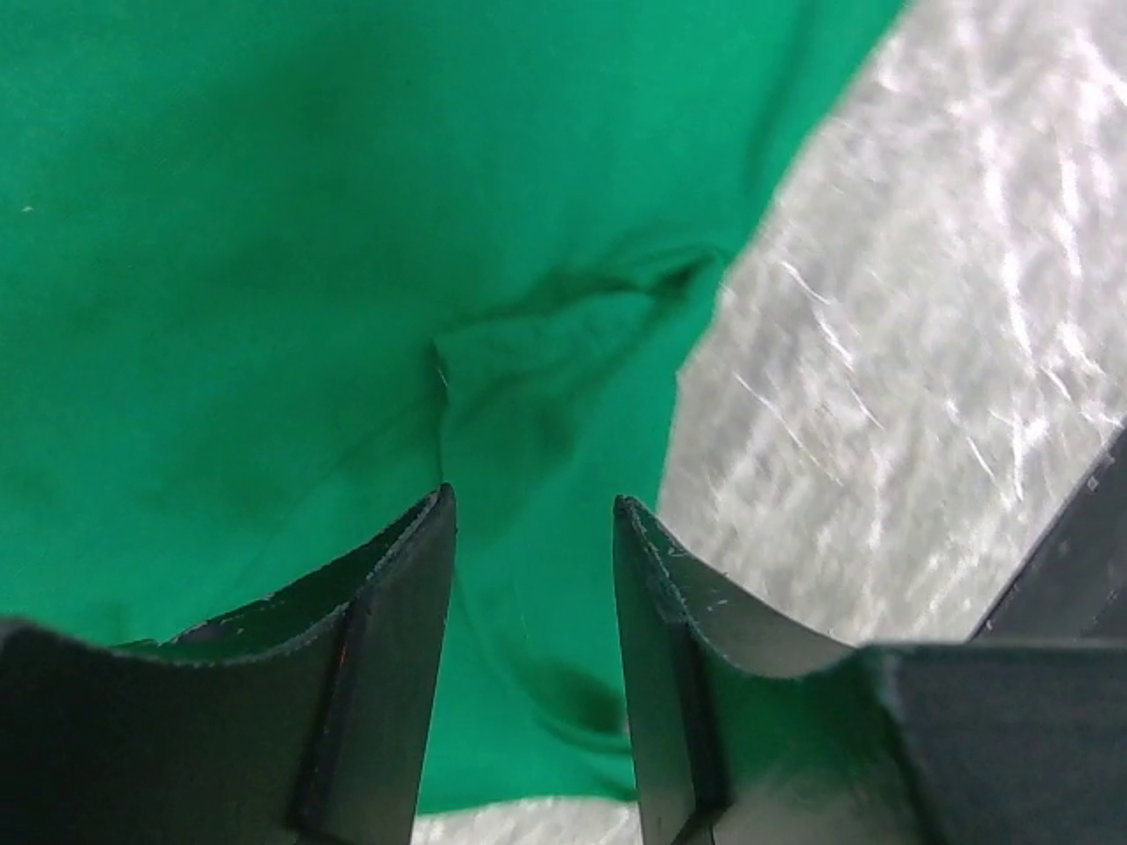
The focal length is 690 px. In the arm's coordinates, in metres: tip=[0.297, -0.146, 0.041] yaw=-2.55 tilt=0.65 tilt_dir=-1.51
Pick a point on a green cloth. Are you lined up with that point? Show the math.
Green cloth: pixel (342, 254)
Going straight down, the gripper lands at: (494, 458)
Gap right in the picture ≈ -0.033 m
Gap up in the picture ≈ 0.053 m
Picture right, in the arm's axes = (cos(yaw), sin(yaw)) = (cos(-2.55), sin(-2.55)) = (-0.830, -0.558)
Picture up, in the arm's axes = (-sin(yaw), cos(yaw)) = (0.558, -0.830)
Move = gap right × picture right + gap up × picture up = -0.033 × (-0.830, -0.558) + 0.053 × (0.558, -0.830) = (0.057, -0.026) m
New position = tip + move = (0.297, -0.146) + (0.057, -0.026) = (0.354, -0.172) m
Distance to move = √(0.057² + (-0.026)²) = 0.063 m
Lined up (within 0.02 m)? 0.063 ≥ 0.02, so no
